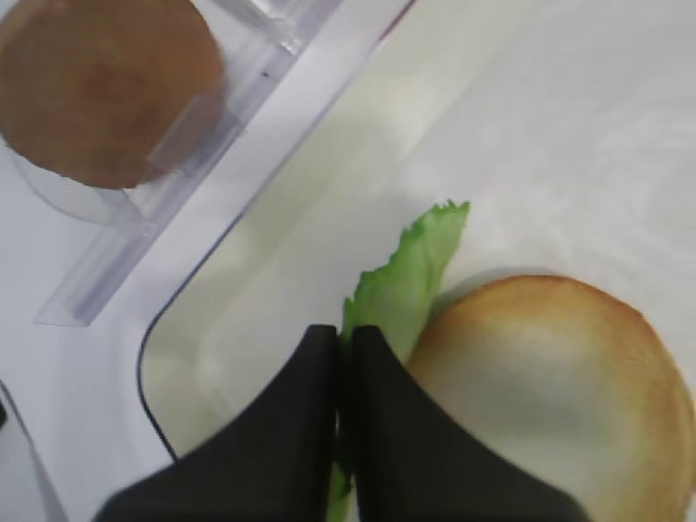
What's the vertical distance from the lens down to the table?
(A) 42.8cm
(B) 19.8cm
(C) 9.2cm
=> (B)
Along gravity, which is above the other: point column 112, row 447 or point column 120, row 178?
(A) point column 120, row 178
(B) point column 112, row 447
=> (A)
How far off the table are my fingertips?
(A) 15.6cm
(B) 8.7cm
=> (B)
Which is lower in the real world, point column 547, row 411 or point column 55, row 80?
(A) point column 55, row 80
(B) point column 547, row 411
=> (B)
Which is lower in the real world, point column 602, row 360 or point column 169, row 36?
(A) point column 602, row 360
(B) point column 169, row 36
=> (A)
